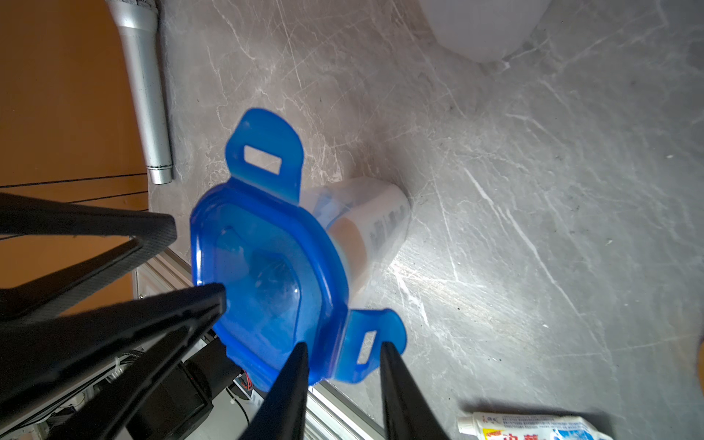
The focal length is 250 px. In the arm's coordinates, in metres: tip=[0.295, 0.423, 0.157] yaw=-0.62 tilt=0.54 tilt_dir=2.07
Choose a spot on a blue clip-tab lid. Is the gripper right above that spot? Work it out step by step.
Blue clip-tab lid: pixel (267, 267)
Where the gripper would land: (345, 355)
Gap right in the picture ~ -0.030 m
Gap up in the picture ~ 0.032 m
Picture right, in the arm's axes = (cos(yaw), sin(yaw)) = (cos(-0.62), sin(-0.62)) = (0.814, -0.581)
Picture up, in the arm's axes = (-sin(yaw), cos(yaw)) = (0.581, 0.814)
Move = gap right * picture right + gap up * picture up = -0.030 * (0.814, -0.581) + 0.032 * (0.581, 0.814) = (-0.006, 0.043) m
Goal = tip + move = (0.295, 0.423) + (-0.006, 0.043) = (0.289, 0.466) m
Length of the move = sqrt((-0.006)**2 + 0.043**2) = 0.043 m
Lined up (within 0.02 m)? 0.043 >= 0.02, so no
